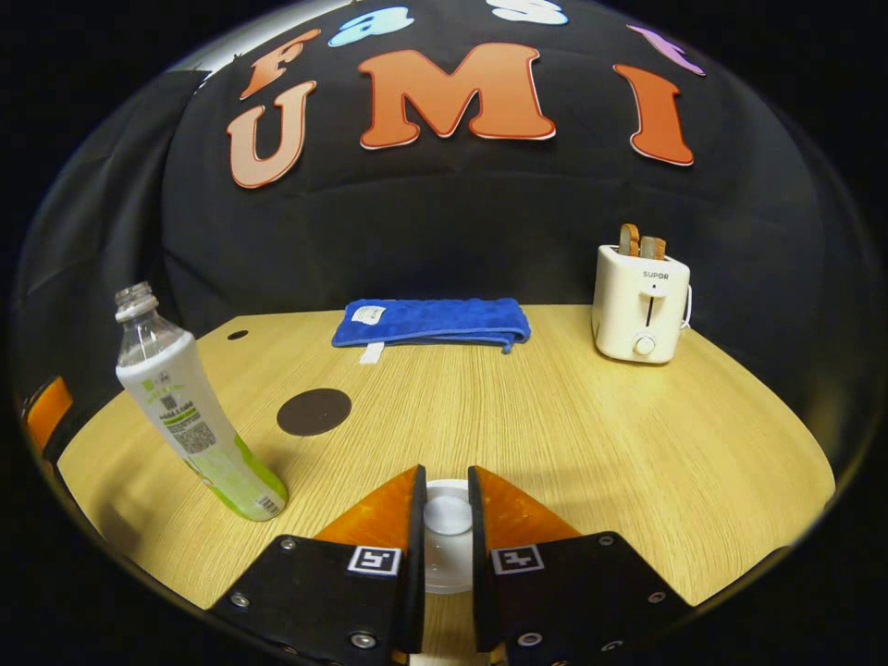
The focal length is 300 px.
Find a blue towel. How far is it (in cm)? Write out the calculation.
Position in the image: (397, 322)
Opposite edges: (339, 326), (528, 326)
Span in the image = 528 - 339 = 189 px
Real span ≈ 35.9 cm
Depth = focal length * real span / span in the image = 300 * 35.9 / 189 = 57.0 cm
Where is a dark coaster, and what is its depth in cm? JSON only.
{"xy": [311, 414], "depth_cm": 32.5}
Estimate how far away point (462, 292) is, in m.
0.641
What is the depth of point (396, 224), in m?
0.565
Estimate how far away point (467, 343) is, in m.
0.502
